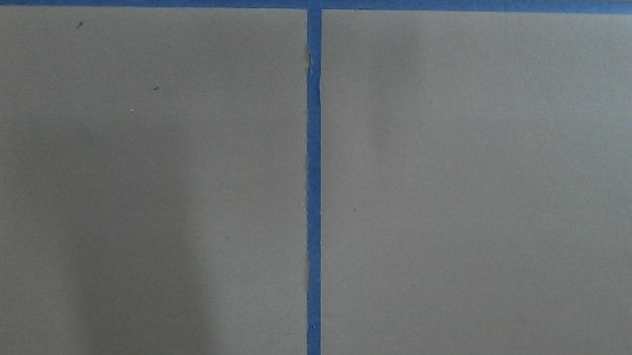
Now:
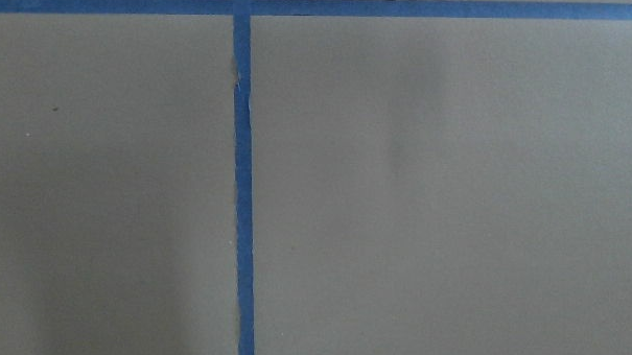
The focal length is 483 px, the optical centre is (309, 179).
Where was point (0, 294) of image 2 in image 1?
[105, 248]
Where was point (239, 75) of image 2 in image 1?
[311, 60]
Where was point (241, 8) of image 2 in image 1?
[314, 3]
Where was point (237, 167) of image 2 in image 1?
[308, 140]
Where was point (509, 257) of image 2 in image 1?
[539, 219]
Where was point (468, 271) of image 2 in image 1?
[504, 231]
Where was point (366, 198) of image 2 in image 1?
[417, 167]
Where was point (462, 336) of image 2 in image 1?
[498, 288]
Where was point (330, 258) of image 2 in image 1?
[386, 219]
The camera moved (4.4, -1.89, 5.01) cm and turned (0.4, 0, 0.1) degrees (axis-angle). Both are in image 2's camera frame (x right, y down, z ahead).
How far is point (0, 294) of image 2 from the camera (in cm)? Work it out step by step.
Match in image 1: (105, 248)
Lens distortion: small
With the camera's turn undone = (105, 248) rotated by (-0.4, 0, -0.1) degrees = (105, 252)
Shift in x = 105 - 0 = 105 px
Pixels from centre = 105 - 309 = -204 px
Depth = (focal length * move right - pixels from centre * move ahead) / shift = (483 * 4.4 - (-204) * 5.01) / 105 = (2125.2 - (-1022.04)) / 105 = 3147.24 / 105 = 30.0 cm
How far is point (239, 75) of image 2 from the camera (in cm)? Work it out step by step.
Match in image 1: (311, 60)
Lens distortion: small
With the camera's turn undone = (311, 60) rotated by (-0.4, 0, -0.1) degrees = (311, 64)
Shift in x = 311 - 239 = 72 px
Pixels from centre = 311 - 309 = 2 px
Depth = (focal length * move right - pixels from centre * move ahead) / shift = (483 * 4.4 - 2 * 5.01) / 72 = (2125.2 - 10.02) / 72 = 2115.18 / 72 = 29.4 cm
